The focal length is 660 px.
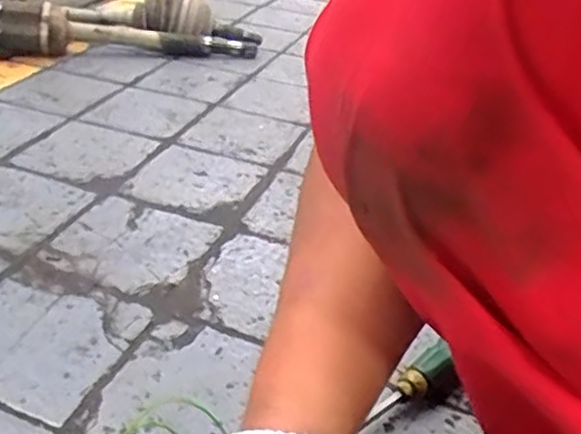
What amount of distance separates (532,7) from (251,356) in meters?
0.45

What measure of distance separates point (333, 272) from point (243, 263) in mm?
351

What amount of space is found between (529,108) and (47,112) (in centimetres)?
85.2

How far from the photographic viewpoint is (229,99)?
1016mm

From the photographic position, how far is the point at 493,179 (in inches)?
6.97

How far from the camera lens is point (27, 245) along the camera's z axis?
64.6 cm

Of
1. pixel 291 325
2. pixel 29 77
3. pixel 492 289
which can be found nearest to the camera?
pixel 492 289

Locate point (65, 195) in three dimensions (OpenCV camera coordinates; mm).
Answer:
(-254, -24, 731)

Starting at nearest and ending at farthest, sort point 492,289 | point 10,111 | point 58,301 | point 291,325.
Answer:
point 492,289
point 291,325
point 58,301
point 10,111

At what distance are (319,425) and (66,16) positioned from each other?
3.241 feet

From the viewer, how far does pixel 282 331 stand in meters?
0.30

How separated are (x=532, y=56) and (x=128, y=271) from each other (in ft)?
1.74

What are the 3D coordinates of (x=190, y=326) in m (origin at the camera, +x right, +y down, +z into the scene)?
(-0.088, 0.097, 0.581)

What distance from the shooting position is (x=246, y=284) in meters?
0.64

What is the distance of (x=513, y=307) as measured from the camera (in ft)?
0.71

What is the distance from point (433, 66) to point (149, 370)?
0.43 m

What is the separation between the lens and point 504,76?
0.16 meters

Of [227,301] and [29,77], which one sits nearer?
[227,301]

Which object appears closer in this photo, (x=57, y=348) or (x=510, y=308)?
(x=510, y=308)

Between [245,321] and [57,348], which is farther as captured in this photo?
[245,321]

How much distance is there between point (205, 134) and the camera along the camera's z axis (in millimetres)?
895

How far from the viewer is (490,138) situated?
0.554ft

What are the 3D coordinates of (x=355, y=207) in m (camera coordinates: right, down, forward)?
(0.021, -0.003, 0.214)
